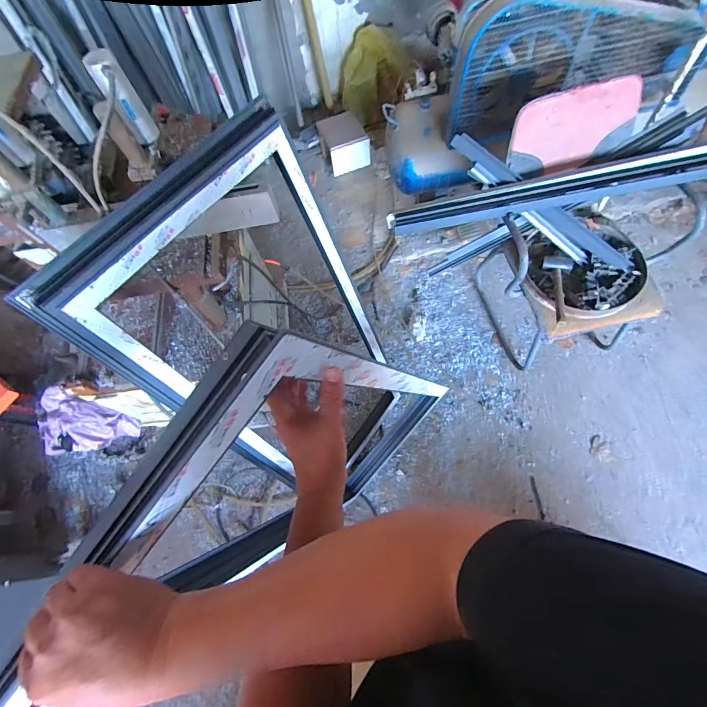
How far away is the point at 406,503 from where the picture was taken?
58.37 inches

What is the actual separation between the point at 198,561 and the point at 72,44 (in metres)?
2.589

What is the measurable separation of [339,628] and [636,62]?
2087 mm

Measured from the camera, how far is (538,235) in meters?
1.434

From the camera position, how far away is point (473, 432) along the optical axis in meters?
1.593

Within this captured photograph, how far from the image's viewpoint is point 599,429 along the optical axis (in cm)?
155.4

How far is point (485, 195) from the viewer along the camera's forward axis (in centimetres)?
126.8

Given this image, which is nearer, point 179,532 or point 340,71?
point 179,532

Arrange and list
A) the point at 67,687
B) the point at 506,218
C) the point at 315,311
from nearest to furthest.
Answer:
the point at 67,687
the point at 506,218
the point at 315,311

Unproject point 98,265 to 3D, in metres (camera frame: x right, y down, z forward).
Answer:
(-0.426, -0.146, 0.624)

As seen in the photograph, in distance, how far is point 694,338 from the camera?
1.724 m

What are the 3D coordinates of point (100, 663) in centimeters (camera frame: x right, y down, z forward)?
(-19.8, 24.2, 29.2)

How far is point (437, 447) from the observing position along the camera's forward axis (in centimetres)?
156.1

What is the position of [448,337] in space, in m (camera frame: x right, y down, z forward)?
(0.453, -0.076, 1.780)

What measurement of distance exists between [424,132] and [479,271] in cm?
69.6

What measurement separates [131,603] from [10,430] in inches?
72.63

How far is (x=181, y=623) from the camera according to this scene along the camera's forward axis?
305 mm

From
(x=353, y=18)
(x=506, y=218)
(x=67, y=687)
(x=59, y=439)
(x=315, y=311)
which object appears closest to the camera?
(x=67, y=687)

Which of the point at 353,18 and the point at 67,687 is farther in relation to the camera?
the point at 353,18

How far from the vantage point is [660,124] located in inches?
48.22

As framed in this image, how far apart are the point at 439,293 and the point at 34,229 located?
1562 mm

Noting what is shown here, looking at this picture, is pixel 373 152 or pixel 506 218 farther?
pixel 373 152

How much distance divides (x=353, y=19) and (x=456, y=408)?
235.6cm
